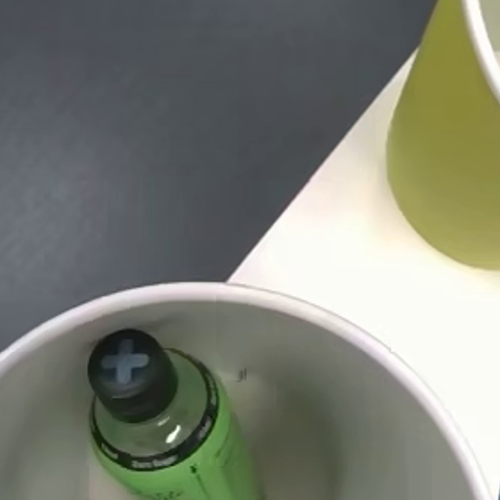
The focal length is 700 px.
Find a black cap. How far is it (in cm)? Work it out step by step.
Location: (129, 375)
Edges: (99, 343), (164, 408)
Apparent size = sqrt((164 - 99)^2 + (408 - 343)^2) = 92 px
Physical size ≈ 3.5 cm
Distance = focal length * physical size / apparent size = 700 * 3.5 / 92 = 26.6 cm
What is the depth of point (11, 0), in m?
1.288
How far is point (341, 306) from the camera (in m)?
0.470
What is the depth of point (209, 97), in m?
1.288
